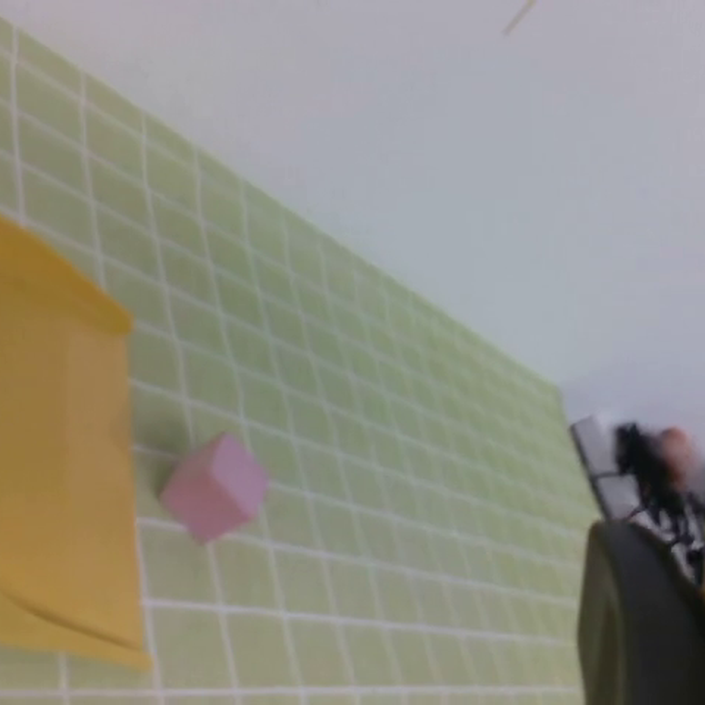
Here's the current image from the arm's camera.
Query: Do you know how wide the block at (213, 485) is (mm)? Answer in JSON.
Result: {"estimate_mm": 49}
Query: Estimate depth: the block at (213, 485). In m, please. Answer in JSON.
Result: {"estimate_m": 0.428}
